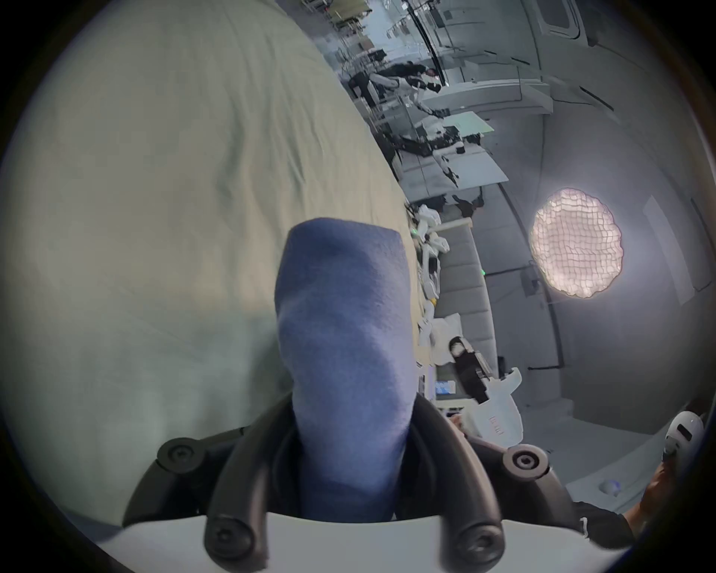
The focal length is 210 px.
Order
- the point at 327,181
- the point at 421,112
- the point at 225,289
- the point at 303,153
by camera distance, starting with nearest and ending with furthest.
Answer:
the point at 225,289 → the point at 303,153 → the point at 327,181 → the point at 421,112

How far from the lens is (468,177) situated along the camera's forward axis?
8.377 feet

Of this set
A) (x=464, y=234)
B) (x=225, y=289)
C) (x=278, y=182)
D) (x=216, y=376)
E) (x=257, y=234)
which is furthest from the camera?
(x=464, y=234)

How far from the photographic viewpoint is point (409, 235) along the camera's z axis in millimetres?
1033

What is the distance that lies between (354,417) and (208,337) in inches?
5.86

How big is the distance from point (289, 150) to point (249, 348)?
0.934 feet

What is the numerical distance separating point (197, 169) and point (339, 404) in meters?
0.22

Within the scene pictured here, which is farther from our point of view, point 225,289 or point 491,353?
point 491,353

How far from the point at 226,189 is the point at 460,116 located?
196.49 inches

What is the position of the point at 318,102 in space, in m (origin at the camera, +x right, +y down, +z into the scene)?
(-0.099, -0.458, 0.386)

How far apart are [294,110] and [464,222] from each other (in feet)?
4.49

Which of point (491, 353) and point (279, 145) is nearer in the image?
point (279, 145)

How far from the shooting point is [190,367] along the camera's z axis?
122mm

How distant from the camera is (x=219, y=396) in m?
0.14

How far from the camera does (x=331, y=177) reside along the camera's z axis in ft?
1.26

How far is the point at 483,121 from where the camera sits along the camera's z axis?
8.749ft

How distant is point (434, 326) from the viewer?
105.3 cm

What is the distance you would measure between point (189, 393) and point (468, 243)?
1.49 m

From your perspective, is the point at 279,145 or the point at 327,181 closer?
the point at 279,145

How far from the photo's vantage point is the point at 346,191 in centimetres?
43.6

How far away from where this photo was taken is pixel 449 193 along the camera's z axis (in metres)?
2.64

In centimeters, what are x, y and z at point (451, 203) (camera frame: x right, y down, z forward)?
(168.3, -151.1, 341.4)

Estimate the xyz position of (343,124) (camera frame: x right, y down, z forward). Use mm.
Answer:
(-46, -486, 508)
